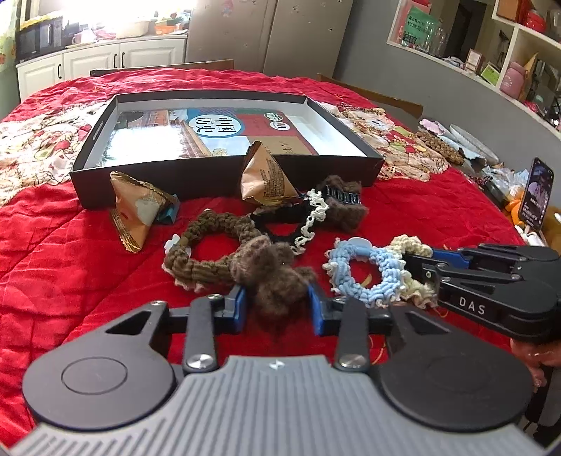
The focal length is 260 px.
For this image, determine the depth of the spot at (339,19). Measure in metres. 1.183 metres.
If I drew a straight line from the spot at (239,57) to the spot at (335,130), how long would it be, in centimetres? 120.6 centimetres.
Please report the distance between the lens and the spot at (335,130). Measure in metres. 0.354 metres.
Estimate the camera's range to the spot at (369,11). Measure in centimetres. 109.9 centimetres.
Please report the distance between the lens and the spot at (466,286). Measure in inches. 5.3 inches.
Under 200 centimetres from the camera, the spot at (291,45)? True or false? True.
